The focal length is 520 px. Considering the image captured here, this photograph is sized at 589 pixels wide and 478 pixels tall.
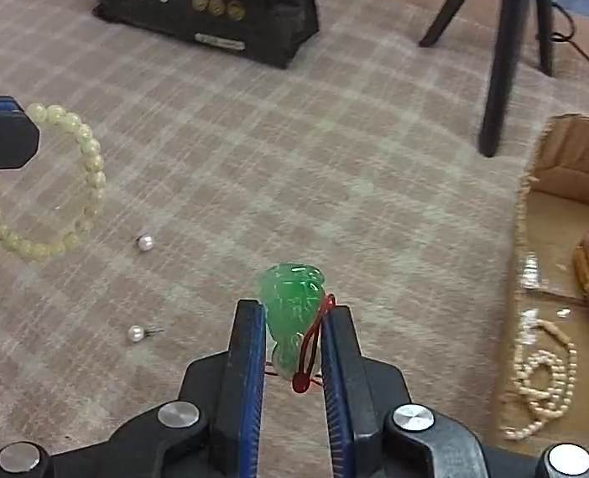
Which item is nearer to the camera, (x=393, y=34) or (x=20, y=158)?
(x=20, y=158)

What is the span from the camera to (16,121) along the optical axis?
14.1 centimetres

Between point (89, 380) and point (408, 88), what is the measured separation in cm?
30.3

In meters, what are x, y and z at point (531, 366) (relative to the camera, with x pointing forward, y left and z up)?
(0.238, -0.120, -0.067)

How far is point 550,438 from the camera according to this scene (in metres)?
0.216

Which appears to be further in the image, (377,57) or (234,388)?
(377,57)

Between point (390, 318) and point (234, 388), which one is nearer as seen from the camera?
point (234, 388)

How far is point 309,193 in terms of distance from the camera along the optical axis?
0.319 meters

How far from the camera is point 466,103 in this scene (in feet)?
1.217

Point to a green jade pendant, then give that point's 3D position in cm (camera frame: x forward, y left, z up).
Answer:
(294, 300), at (12.6, 0.0, -1.5)

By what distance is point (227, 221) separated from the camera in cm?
30.6

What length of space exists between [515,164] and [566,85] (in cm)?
12.3

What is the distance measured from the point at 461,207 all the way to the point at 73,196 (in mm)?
250

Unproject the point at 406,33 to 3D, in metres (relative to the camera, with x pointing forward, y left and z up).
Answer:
(0.426, -0.101, 0.181)

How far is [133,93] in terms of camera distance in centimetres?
38.0

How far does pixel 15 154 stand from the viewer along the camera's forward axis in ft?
0.477

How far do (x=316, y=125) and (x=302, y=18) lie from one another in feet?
0.351

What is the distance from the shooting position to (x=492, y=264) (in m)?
0.283
